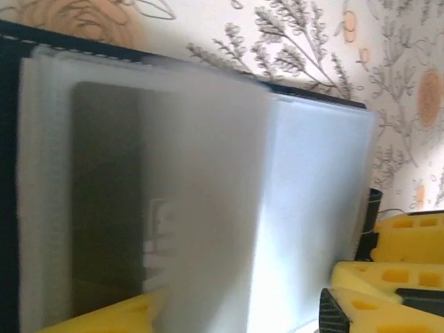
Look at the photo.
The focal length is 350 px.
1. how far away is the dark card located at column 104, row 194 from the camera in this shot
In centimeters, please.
The dark card located at column 104, row 194 appears at a camera distance of 9.3 cm.
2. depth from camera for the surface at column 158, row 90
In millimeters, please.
The surface at column 158, row 90 has a depth from the camera of 102 mm.
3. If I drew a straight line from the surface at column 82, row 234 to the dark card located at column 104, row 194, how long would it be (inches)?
The vector from the surface at column 82, row 234 to the dark card located at column 104, row 194 has a length of 0.5 in.
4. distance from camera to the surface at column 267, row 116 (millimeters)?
The depth of the surface at column 267, row 116 is 128 mm.
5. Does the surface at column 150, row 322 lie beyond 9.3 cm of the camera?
No
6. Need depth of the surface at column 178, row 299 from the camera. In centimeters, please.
In this image, the depth of the surface at column 178, row 299 is roughly 11.0 cm.
